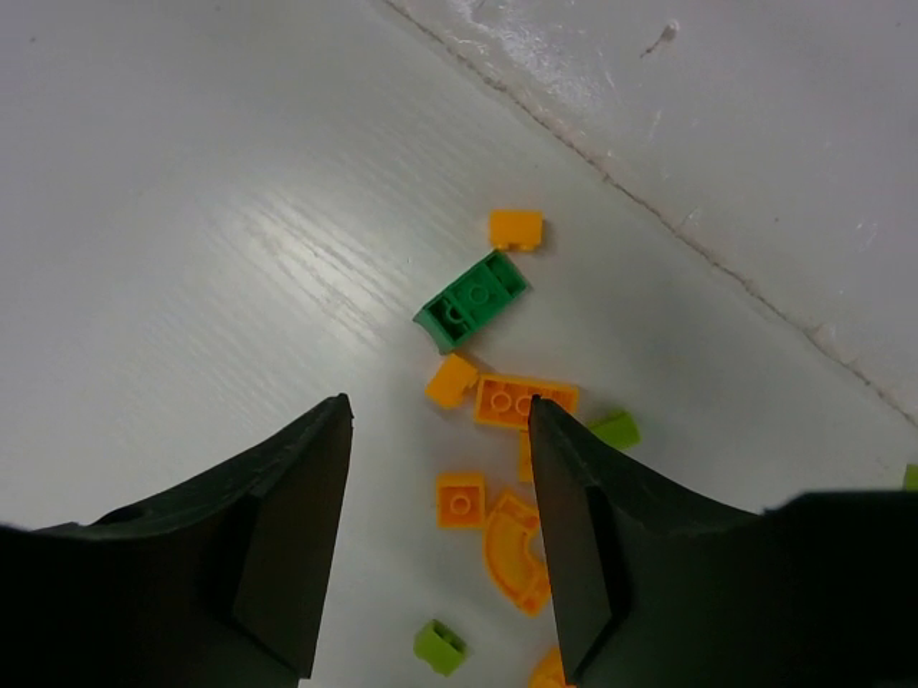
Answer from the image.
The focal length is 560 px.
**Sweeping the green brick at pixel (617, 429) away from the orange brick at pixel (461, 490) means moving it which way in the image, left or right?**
right

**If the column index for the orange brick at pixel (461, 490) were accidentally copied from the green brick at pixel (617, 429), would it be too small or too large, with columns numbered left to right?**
too large

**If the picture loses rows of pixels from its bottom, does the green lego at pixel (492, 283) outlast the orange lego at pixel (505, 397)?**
yes

